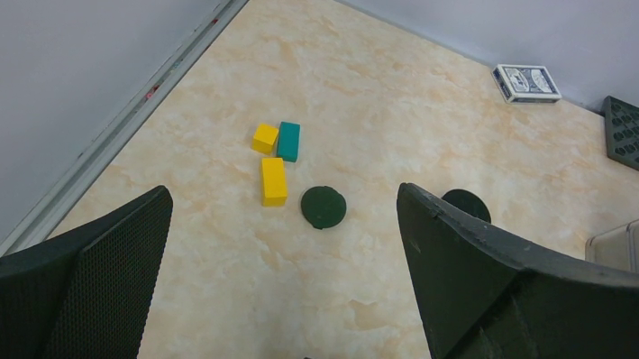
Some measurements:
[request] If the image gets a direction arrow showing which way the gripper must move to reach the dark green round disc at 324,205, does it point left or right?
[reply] right
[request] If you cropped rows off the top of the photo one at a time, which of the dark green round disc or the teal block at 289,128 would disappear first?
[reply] the teal block
